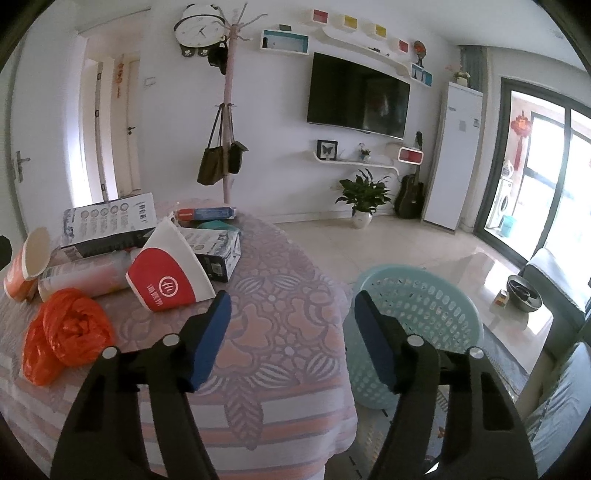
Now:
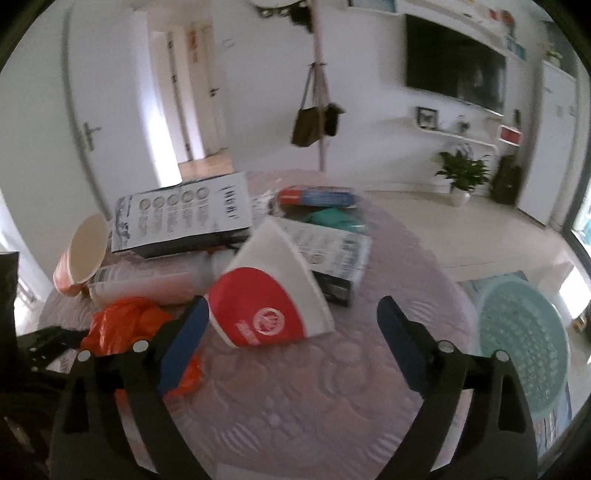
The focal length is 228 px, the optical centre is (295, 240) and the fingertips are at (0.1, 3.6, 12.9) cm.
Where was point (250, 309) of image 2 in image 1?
[156, 277]
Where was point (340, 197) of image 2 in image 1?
[222, 211]
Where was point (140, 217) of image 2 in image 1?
[82, 223]
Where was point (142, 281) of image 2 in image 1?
[81, 272]
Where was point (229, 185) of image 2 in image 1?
[142, 201]
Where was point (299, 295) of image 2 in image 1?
[187, 268]
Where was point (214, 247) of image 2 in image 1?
[131, 247]
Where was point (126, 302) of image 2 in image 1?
[64, 292]
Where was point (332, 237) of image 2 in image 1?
[212, 234]
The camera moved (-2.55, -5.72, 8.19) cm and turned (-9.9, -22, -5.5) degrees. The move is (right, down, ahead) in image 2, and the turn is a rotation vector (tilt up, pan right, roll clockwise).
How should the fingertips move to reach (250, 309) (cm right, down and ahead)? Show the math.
In image 1: (156, 277)
Lens distortion: noticeable, but triangulation still works here
With the camera's turn undone = (156, 277) rotated by (9.9, 22, 5.5) degrees = (257, 227)
Parallax in y = 227 - 309 = -82 px
Pixels from centre = 227 - 240 = -13 px
Depth = (focal length × move down - pixels from centre × move ahead) / parallax = (228 × (-5.72) - (-13) × 8.19) / (-82) = (-1304.16 - (-106.47)) / (-82) = -1197.69 / (-82) = 14.6 cm
Right of the camera ≈ -3.0 cm
Down from the camera ≈ 4.6 cm
From the fingertips = (right, down, depth) - fingertips = (-3.0, 4.6, 14.6) - (0.1, 3.6, 12.9) = (-3.1, 1.0, 1.7) cm
Is that point where the fingertips would close? maybe
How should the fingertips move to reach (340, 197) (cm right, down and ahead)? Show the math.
In image 1: (222, 211)
Lens distortion: small
With the camera's turn undone = (222, 211) rotated by (9.9, 22, 5.5) degrees = (316, 169)
Parallax in y = 169 - 197 = -28 px
Pixels from centre = 169 - 240 = -71 px
Depth = (focal length × move down - pixels from centre × move ahead) / parallax = (228 × (-5.72) - (-71) × 8.19) / (-28) = (-1304.16 - (-581.49)) / (-28) = -722.67 / (-28) = 25.8 cm
Right of the camera ≈ 5.2 cm
Down from the camera ≈ -5.0 cm
From the fingertips = (right, down, depth) - fingertips = (5.2, -5.0, 25.8) - (0.1, 3.6, 12.9) = (5.1, -8.6, 12.9) cm
Is that point where the fingertips would close? no
